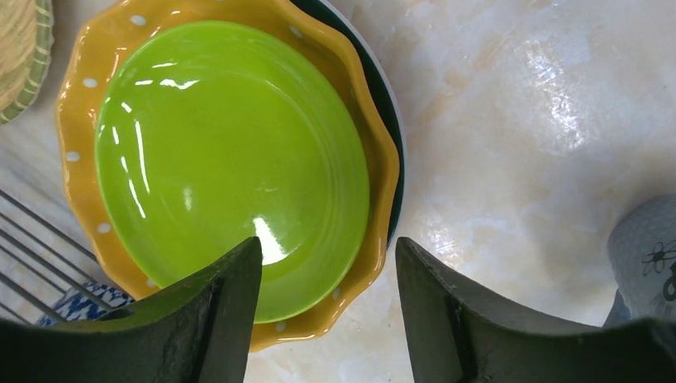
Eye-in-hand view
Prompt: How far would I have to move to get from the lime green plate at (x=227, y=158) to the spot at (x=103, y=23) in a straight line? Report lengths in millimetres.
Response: 90 mm

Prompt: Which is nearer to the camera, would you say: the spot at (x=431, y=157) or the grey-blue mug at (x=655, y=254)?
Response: the grey-blue mug at (x=655, y=254)

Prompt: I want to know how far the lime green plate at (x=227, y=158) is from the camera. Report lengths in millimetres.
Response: 185 mm

